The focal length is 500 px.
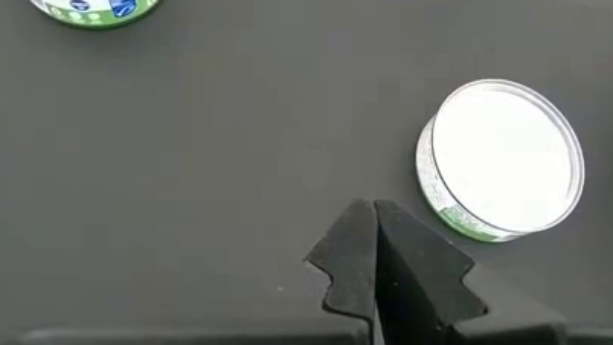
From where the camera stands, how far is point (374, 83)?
0.293m

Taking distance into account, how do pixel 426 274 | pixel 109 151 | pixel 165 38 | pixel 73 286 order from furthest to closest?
pixel 165 38 > pixel 109 151 > pixel 73 286 > pixel 426 274

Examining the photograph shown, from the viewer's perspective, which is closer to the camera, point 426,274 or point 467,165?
point 426,274

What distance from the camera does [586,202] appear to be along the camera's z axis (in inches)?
11.30

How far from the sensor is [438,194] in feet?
0.839

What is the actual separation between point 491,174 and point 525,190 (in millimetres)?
19

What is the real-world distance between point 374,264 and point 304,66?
22.6cm

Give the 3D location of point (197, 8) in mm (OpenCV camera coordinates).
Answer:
(-65, -98, 292)

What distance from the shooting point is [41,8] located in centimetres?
27.0

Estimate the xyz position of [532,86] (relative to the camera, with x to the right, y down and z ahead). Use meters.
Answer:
(0.147, -0.056, 0.308)

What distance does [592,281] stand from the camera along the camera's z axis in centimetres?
27.2

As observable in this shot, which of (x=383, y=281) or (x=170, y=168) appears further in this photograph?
(x=170, y=168)

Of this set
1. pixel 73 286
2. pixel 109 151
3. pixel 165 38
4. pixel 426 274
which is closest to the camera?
pixel 426 274

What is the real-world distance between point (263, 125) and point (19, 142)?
0.401 ft

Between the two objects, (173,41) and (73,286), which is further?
(173,41)

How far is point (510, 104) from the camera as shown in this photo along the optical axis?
0.263 metres

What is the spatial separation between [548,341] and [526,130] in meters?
0.247

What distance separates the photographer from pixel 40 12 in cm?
27.8

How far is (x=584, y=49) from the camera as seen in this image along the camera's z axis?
0.324 meters

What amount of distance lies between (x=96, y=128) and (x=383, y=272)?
0.216m

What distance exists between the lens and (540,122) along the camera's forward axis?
0.262m

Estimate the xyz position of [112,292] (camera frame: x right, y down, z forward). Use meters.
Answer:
(-0.090, 0.055, 0.238)

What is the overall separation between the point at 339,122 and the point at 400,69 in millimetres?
55
